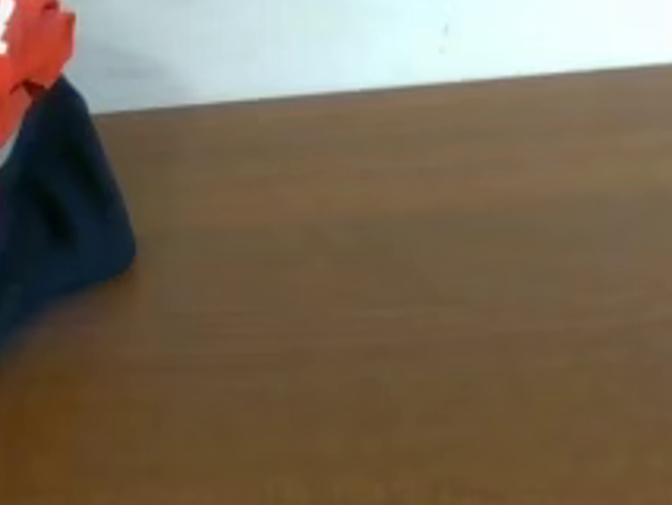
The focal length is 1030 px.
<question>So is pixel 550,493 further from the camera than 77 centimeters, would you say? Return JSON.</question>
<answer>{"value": false}</answer>
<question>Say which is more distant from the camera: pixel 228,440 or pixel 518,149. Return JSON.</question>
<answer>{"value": "pixel 518,149"}</answer>
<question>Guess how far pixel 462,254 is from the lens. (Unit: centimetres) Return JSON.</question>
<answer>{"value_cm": 47.0}</answer>
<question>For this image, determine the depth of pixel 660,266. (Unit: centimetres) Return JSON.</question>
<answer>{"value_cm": 46.1}</answer>
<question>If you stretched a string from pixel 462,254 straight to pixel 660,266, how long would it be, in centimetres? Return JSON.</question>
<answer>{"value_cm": 8.1}</answer>
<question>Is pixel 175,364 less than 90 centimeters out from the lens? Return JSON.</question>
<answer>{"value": true}</answer>
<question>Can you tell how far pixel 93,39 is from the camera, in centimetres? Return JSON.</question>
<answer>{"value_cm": 59.3}</answer>
